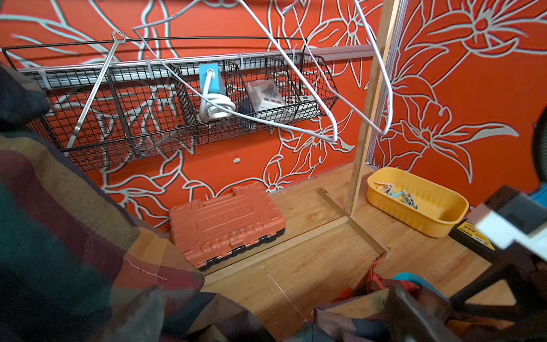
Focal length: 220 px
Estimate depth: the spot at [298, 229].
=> 24.1 inches.
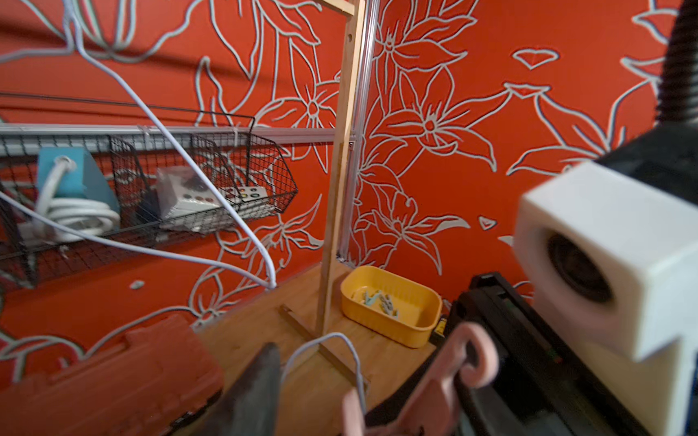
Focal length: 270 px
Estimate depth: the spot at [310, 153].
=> 29.7 inches.
